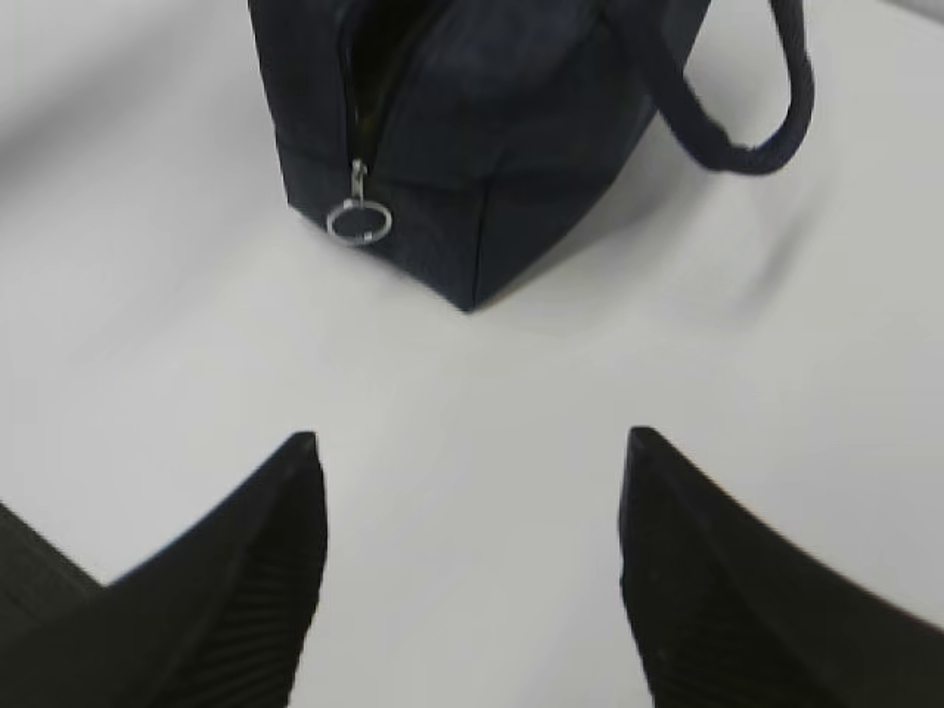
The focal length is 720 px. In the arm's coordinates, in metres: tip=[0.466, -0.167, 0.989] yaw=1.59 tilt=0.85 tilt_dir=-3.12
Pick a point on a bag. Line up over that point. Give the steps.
Bag: pixel (453, 132)
Going straight down, the gripper lands at: (464, 591)
Error right in the image ≈ -0.003 m
Error up in the image ≈ 0.155 m
Image right, in the arm's axes = (cos(yaw), sin(yaw)) = (cos(1.59), sin(1.59)) = (-0.019, 1.000)
Image up, in the arm's axes = (-sin(yaw), cos(yaw)) = (-1.000, -0.019)
Move = error right * image right + error up * image up = -0.003 * (-0.019, 1.000) + 0.155 * (-1.000, -0.019) = (-0.155, -0.006) m
Goal = tip + move = (0.466, -0.167) + (-0.155, -0.006) = (0.311, -0.173) m
Length of the move = sqrt((-0.155)^2 + (-0.006)^2) = 0.155 m
Lined up to begin with (within 0.02 m)? 0.155 >= 0.02, so no
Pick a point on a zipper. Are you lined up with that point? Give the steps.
Zipper: pixel (369, 102)
Going straight down, the gripper lands at: (464, 591)
Error right in the image ≈ -0.036 m
Error up in the image ≈ 0.174 m
Image right, in the arm's axes = (cos(yaw), sin(yaw)) = (cos(1.59), sin(1.59)) = (-0.019, 1.000)
Image up, in the arm's axes = (-sin(yaw), cos(yaw)) = (-1.000, -0.019)
Move = error right * image right + error up * image up = -0.036 * (-0.019, 1.000) + 0.174 * (-1.000, -0.019) = (-0.173, -0.039) m
Goal = tip + move = (0.466, -0.167) + (-0.173, -0.039) = (0.293, -0.206) m
Length of the move = sqrt((-0.173)^2 + (-0.039)^2) = 0.177 m
Lined up (within 0.02 m)? 0.177 >= 0.02, so no
